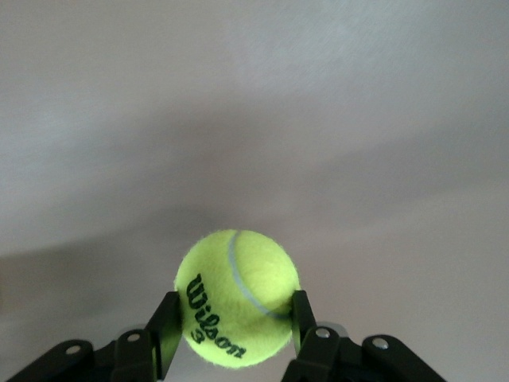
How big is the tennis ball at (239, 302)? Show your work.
Real size ≈ 6.1 cm
Opposite edges: (228, 230), (250, 364)
Apparent size = √((250 − 228)² + (364 − 230)²) = 136 px
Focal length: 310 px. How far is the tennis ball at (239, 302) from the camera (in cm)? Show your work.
Distance from the camera = focal length × real size / apparent size = 310 × 6.1 / 136 = 13.9 cm
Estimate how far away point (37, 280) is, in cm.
30.2
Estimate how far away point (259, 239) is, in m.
0.150
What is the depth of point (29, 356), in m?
0.335
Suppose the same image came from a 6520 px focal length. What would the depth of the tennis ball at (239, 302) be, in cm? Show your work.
Distance from the camera = focal length × real size / apparent size = 6520 × 6.1 / 136 = 292.4 cm
